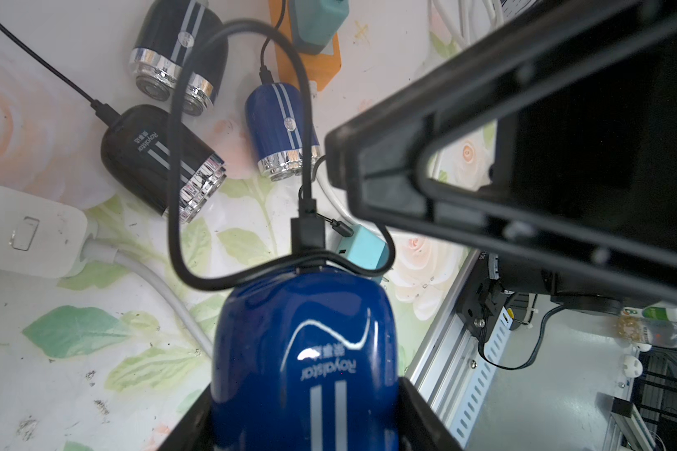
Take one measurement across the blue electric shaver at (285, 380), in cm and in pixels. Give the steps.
True size ≈ 5.0 cm
Edges: (212, 381), (398, 380)
Size in the image = √((398 - 212)² + (381 - 380)²) = 186 px
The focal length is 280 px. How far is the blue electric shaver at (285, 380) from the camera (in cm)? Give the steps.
Depth = focal length × true size / size in the image = 280 × 5.0 / 186 = 7.5 cm
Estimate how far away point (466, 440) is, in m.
0.341
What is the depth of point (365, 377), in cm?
7.2
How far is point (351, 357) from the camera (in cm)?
7.2
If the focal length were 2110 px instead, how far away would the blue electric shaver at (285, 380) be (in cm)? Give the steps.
Depth = focal length × true size / size in the image = 2110 × 5.0 / 186 = 56.7 cm
